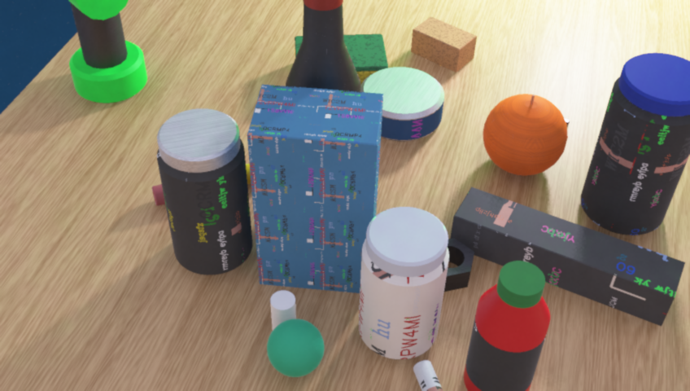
checking depth order, the surface at (25, 198) or the box at pixel (443, 44) nearer the camera? Format: JSON

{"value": "surface at (25, 198)"}

Is the surface at (453, 59) more in the foreground than the ball at pixel (295, 348)? Format: JSON

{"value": false}

Of the two, the surface at (532, 271) and the surface at (680, 2), which is closest to the camera? Format: JSON

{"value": "surface at (532, 271)"}

how far away is the surface at (340, 137) from the camera in this shot
Report lengths in inches. Format: JSON

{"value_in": 22.9}

